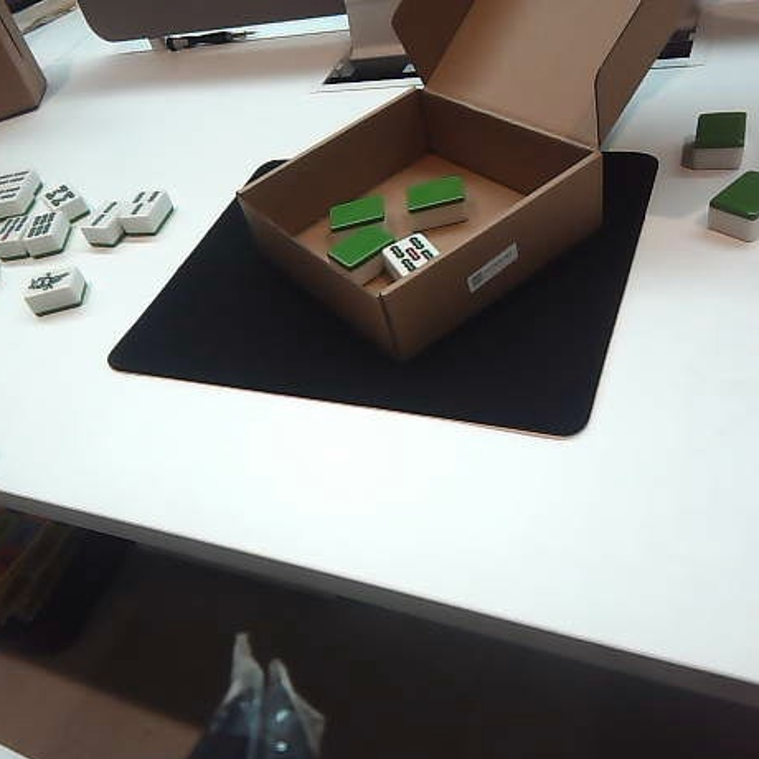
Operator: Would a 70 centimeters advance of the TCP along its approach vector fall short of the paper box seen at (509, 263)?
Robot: No.
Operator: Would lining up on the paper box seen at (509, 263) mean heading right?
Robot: Yes.
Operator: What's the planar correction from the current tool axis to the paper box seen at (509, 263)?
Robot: 11.8 centimeters to the right, then 10.6 centimeters down.
